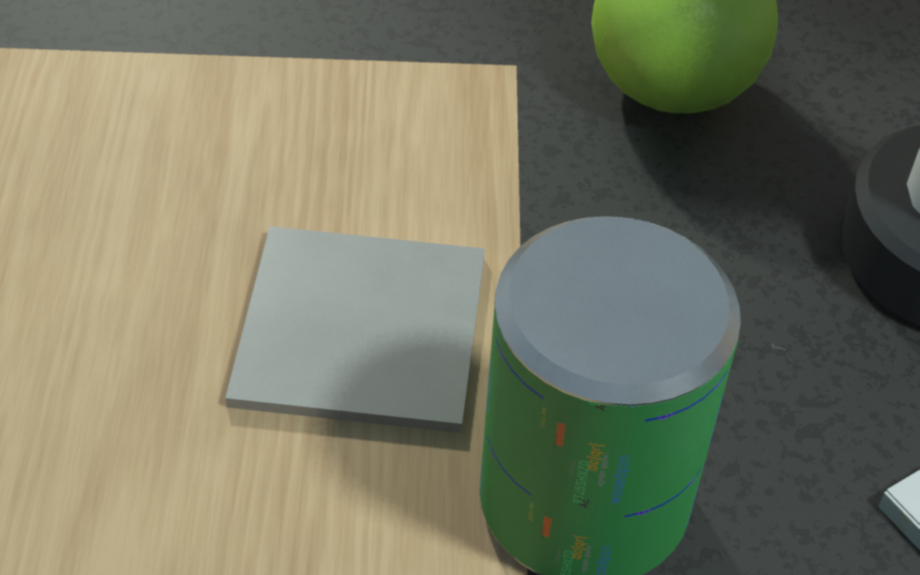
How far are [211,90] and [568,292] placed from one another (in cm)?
27.2

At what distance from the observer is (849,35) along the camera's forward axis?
72.2 cm

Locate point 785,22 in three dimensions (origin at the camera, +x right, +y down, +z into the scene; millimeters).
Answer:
(152, -124, 727)

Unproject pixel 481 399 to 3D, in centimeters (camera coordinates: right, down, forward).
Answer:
(0.8, 4.2, 57.5)

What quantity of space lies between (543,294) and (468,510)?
0.112 meters

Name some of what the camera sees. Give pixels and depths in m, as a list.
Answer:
- can (602, 394): 0.444 m

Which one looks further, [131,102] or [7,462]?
[131,102]

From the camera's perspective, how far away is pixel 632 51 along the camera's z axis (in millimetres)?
641

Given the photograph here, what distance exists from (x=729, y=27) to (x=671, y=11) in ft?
0.081

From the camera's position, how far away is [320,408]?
0.563 meters

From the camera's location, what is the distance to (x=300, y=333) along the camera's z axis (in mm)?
586

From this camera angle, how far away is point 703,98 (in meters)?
0.649

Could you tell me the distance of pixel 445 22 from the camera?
71.8 centimetres

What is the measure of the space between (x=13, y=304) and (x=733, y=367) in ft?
0.908

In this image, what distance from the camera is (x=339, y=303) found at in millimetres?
596

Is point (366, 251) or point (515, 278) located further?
point (366, 251)

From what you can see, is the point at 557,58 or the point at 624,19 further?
the point at 557,58

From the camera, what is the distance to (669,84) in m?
0.643
